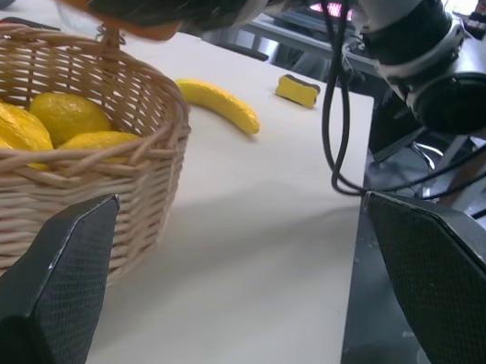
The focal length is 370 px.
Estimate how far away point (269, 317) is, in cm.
24.5
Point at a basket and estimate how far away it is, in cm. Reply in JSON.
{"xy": [15, 62], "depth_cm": 29.0}
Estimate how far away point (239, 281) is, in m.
0.264
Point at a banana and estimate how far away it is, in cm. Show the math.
Position in the image: (198, 93)
Endpoints: (214, 111), (225, 91)
Size in the image = sqrt((225 - 214)^2 + (111 - 91)^2) = 23 px
Physical size: about 3.1 cm
Distance from the camera = focal length * physical size / size in the image = 370 * 3.1 / 23 = 49.9 cm
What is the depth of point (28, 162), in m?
0.147
